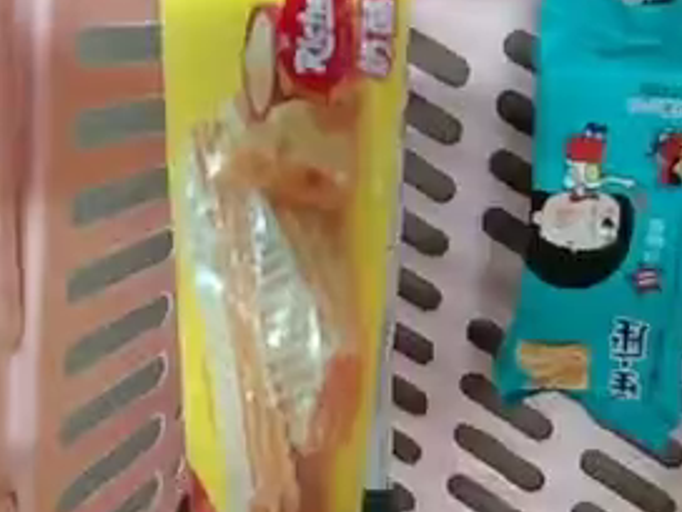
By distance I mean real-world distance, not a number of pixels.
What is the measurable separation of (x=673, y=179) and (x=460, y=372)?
10.1cm

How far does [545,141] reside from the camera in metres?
0.259

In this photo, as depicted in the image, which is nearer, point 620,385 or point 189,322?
point 189,322

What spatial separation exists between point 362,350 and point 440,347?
0.209 metres

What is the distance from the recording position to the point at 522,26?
28.6 cm

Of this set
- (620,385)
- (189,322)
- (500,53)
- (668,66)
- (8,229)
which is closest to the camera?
(189,322)

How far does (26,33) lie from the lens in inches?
6.83

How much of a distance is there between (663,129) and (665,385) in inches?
2.78

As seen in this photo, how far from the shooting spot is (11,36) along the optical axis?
0.171m

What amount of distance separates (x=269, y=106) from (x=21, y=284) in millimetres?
97

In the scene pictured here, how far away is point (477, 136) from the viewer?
0.977 feet

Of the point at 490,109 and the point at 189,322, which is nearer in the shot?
the point at 189,322

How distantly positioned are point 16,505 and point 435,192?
0.517ft

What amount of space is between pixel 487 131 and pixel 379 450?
0.364 feet

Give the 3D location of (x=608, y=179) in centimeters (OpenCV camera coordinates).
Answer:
(7.1, -2.0, 25.6)

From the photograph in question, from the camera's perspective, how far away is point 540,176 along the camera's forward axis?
261mm

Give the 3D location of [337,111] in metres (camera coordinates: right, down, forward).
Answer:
(0.000, -0.017, 0.111)

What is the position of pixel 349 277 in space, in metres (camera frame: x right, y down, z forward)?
(0.001, 0.002, 0.111)

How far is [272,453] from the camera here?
11.4cm

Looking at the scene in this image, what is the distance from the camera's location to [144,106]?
0.216 metres

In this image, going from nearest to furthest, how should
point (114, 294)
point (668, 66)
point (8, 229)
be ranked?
point (8, 229), point (114, 294), point (668, 66)

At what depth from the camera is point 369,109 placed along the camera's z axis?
4.38 inches

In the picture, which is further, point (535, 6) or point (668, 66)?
point (535, 6)
